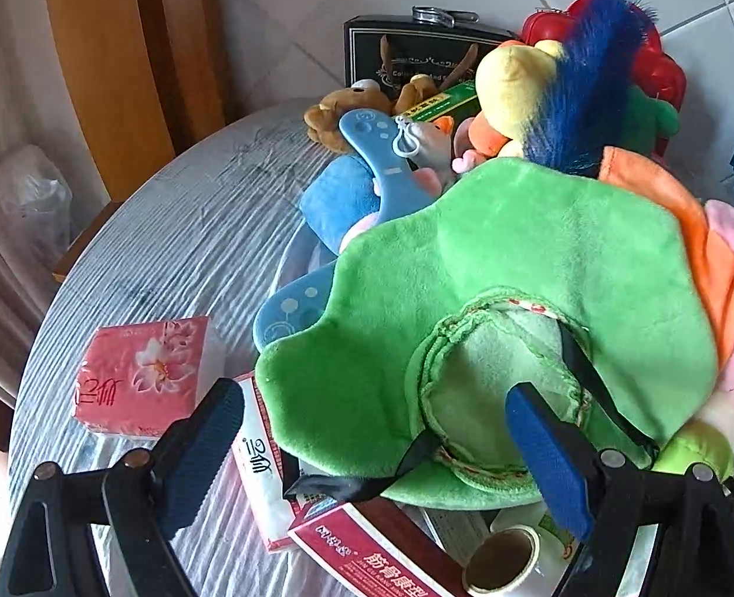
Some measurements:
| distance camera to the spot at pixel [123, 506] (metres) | 0.051 |
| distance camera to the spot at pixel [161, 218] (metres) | 0.419 |
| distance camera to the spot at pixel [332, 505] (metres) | 0.150 |
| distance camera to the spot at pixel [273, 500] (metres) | 0.177 |
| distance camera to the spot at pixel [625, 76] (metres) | 0.176 |
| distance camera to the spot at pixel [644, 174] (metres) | 0.131 |
